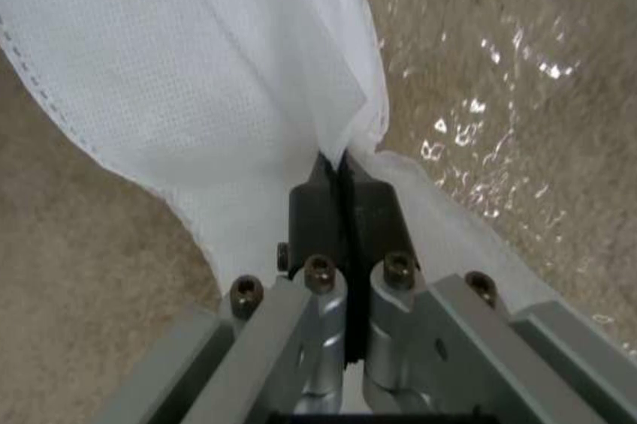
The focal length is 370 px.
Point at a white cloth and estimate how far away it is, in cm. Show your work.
Location: (194, 42)
Edges: (124, 176), (374, 32)
Apparent size = sqrt((374 - 124)^2 + (176 - 32)^2) = 289 px
Real size: about 11.4 cm
Depth = focal length * real size / apparent size = 370 * 11.4 / 289 = 14.6 cm
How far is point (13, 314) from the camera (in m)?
0.183
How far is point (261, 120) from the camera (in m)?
0.150
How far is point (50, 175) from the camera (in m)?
0.184
